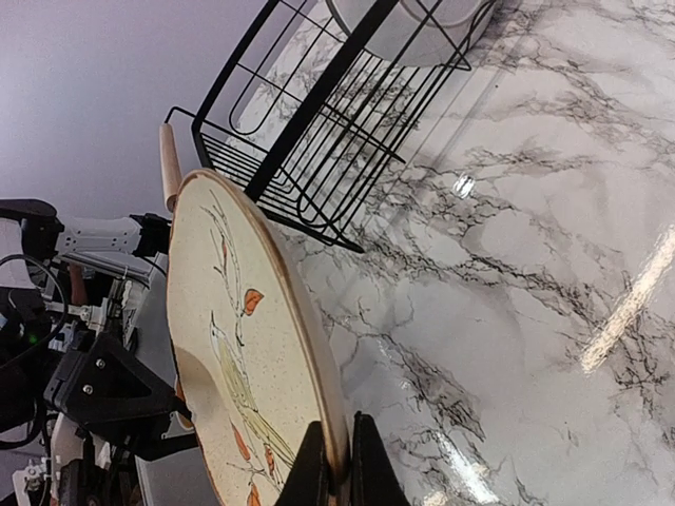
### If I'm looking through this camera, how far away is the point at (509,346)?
That's 239 mm.

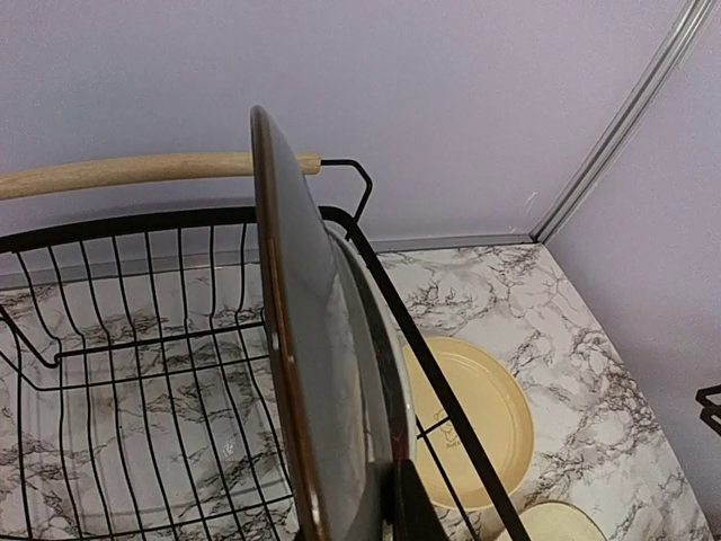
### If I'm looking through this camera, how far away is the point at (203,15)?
That's 243 mm.

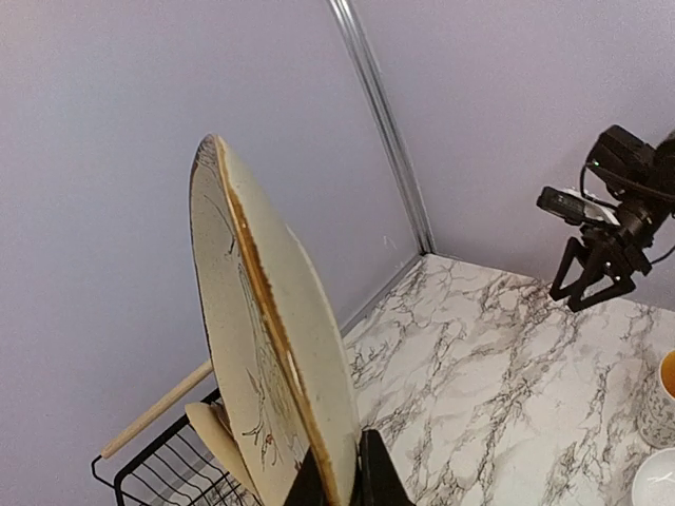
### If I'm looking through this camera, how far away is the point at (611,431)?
That's 355 mm.

